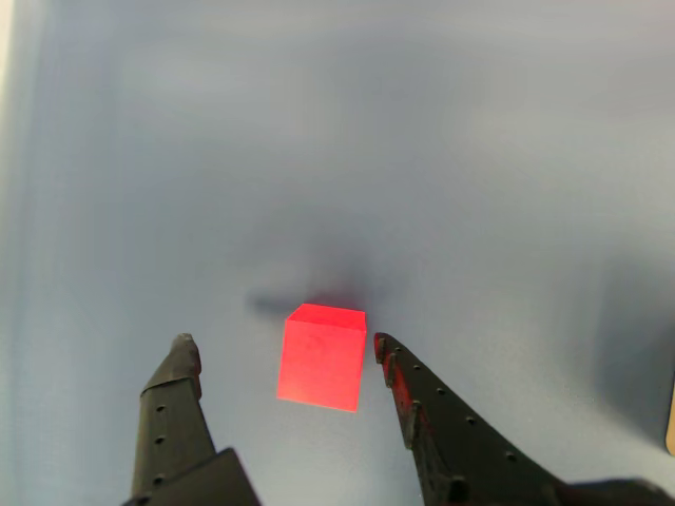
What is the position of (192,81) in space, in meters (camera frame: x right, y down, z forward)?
(-0.080, -0.100, 0.151)

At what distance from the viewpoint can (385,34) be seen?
146 mm

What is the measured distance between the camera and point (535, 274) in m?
0.152

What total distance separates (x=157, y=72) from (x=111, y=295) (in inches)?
5.34

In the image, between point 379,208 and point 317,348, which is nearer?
point 317,348

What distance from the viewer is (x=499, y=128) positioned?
0.148 meters

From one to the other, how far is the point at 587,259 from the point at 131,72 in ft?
0.950

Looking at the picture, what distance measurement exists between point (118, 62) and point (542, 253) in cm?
27.3

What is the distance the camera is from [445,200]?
0.497 feet

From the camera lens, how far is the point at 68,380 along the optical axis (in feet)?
0.523

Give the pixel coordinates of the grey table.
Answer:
[338, 157]

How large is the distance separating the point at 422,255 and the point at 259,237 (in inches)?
3.82

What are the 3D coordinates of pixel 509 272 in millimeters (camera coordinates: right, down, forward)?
(105, 12, 152)

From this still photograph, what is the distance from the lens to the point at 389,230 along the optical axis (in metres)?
0.153

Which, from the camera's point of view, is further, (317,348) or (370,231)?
(370,231)

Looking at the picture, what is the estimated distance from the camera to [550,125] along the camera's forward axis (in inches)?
5.80

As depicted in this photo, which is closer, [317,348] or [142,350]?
[317,348]

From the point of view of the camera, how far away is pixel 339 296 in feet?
0.507
